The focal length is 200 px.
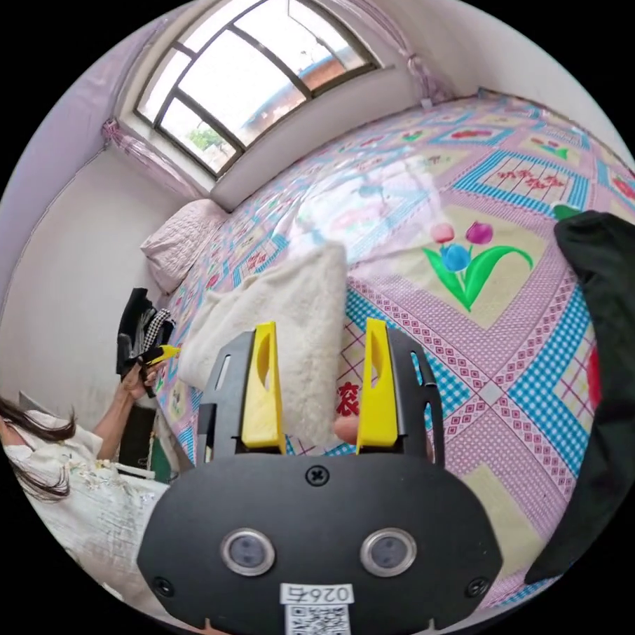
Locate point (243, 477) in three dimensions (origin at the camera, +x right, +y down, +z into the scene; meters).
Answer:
(-0.021, 0.044, 0.042)

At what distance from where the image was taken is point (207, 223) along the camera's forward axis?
1797mm

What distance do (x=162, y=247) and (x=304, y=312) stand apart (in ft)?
6.627

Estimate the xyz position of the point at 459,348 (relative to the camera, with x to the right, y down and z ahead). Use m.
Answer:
(0.141, 0.030, 0.165)

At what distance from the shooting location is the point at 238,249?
2.758ft

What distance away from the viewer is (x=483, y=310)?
16.3 cm

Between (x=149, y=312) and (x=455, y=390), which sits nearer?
(x=455, y=390)

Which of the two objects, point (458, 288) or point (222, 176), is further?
point (222, 176)

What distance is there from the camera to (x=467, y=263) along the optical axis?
0.645ft

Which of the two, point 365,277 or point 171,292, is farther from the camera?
point 171,292

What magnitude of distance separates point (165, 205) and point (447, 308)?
9.325 feet

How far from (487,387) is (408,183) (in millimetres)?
421

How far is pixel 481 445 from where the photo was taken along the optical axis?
0.363ft

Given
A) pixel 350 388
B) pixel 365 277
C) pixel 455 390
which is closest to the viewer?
pixel 455 390

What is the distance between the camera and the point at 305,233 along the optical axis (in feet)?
1.645

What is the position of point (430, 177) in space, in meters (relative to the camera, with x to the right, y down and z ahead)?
(0.237, -0.301, 0.320)

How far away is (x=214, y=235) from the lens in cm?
174.4

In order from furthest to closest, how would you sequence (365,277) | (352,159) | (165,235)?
1. (165,235)
2. (352,159)
3. (365,277)

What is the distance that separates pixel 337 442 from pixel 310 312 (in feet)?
0.526

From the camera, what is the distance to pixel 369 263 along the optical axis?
303 mm

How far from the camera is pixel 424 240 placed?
25.6 centimetres

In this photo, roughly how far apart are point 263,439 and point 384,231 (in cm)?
35.1

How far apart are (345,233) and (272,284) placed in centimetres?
18.3
